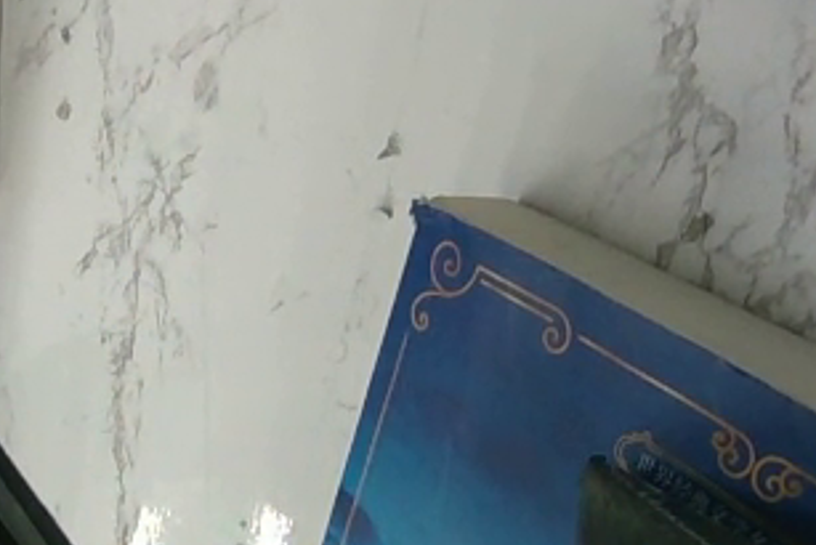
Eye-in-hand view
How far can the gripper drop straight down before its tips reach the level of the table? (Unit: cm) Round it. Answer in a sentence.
The tool tip's height over the table is 6 cm.
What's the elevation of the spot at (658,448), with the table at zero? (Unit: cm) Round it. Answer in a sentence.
The spot at (658,448) is 3 cm above the table.
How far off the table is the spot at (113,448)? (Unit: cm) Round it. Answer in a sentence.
The spot at (113,448) is 0 cm above the table.
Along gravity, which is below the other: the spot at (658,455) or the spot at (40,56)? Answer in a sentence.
The one that's lower is the spot at (40,56).
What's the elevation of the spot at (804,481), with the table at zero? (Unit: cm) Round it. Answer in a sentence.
Measured up from the table, the spot at (804,481) is at 3 cm.
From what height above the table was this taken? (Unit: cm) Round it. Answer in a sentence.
The lens's height over the table is 15 cm.
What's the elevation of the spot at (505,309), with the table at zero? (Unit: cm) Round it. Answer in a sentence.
The spot at (505,309) is 3 cm above the table.
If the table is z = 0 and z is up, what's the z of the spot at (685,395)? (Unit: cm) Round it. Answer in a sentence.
Relative to the table, the height of the spot at (685,395) is 3 cm.
